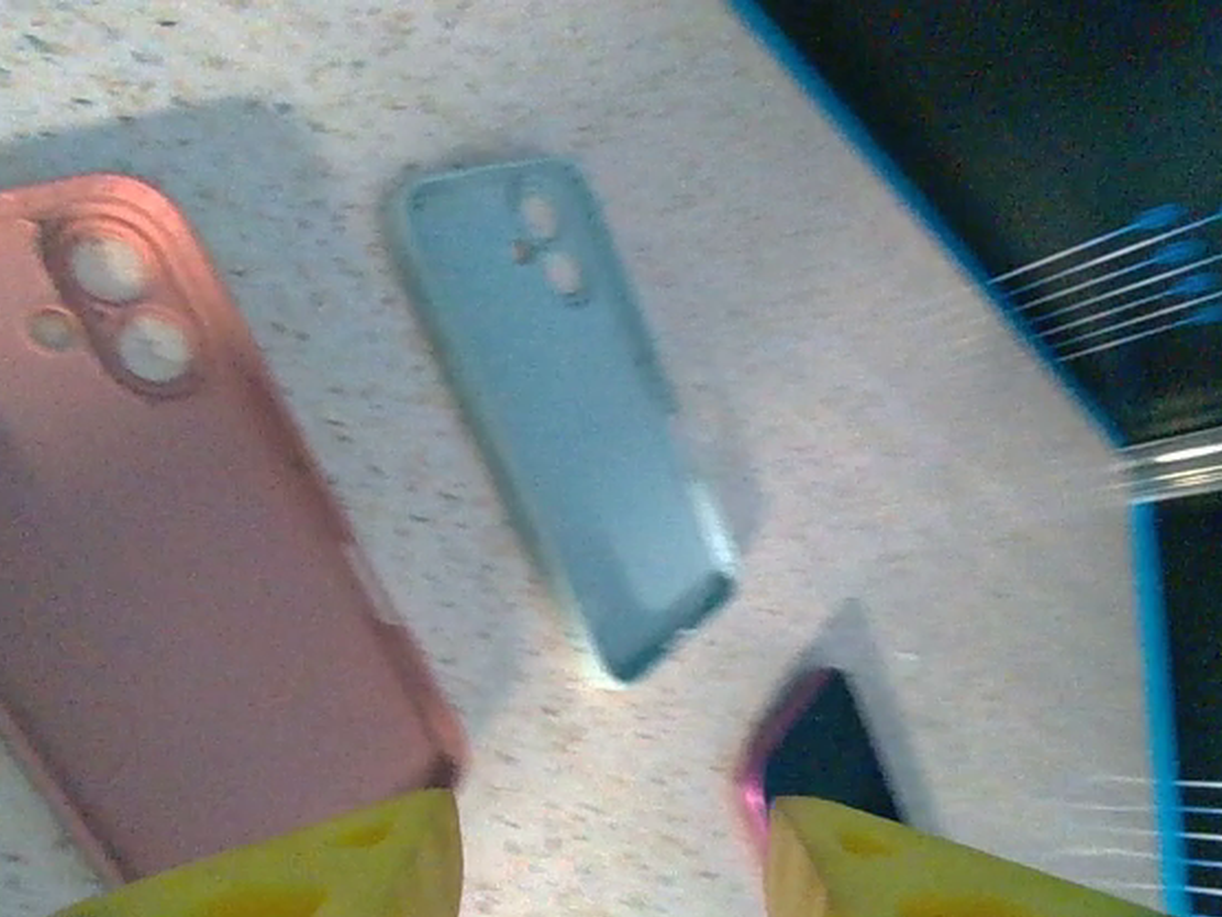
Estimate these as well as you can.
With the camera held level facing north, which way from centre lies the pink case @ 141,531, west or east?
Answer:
west
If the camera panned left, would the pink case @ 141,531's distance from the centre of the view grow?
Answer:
no
